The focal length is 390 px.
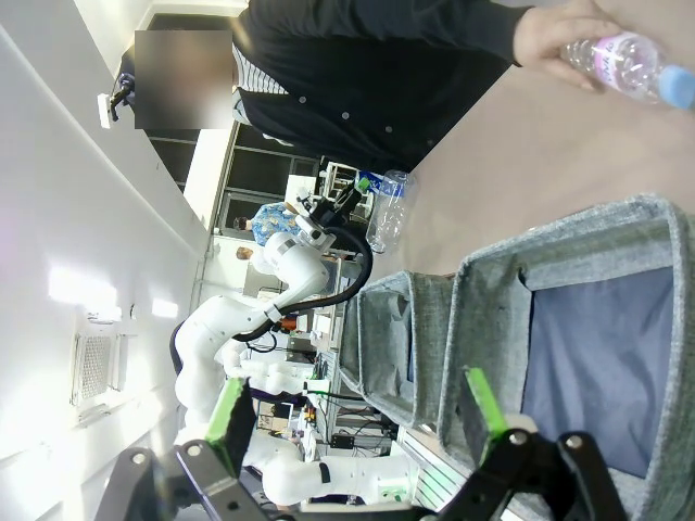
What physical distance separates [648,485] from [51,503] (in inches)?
122.89

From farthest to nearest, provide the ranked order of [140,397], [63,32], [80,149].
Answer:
1. [140,397]
2. [80,149]
3. [63,32]

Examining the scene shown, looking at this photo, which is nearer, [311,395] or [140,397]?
[311,395]

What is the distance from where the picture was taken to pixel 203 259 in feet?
17.760

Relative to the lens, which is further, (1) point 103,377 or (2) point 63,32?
(1) point 103,377

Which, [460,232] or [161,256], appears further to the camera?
[161,256]

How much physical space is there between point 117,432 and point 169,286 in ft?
6.318

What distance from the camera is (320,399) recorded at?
8.008ft

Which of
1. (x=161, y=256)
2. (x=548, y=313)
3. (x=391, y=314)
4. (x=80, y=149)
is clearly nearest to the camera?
(x=548, y=313)

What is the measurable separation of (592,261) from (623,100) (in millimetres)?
161

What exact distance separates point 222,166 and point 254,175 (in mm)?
518

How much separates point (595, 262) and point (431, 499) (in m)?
0.753

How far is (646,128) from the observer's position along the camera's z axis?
0.256 meters

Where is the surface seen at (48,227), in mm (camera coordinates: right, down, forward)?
(-1881, -249, 1942)

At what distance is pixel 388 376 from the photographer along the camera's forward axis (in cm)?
76.6

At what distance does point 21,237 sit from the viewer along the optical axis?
167.3 centimetres

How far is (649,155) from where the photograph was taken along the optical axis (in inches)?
10.03

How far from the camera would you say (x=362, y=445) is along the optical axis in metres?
2.335

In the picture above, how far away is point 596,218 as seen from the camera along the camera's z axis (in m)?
0.228

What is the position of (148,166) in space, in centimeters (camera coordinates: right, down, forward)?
(-190.5, -96.0, 332.7)

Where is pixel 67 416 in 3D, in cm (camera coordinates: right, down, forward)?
(-203.5, 108.7, 218.0)

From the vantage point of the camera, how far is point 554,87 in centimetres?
39.8

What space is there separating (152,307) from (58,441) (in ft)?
6.696
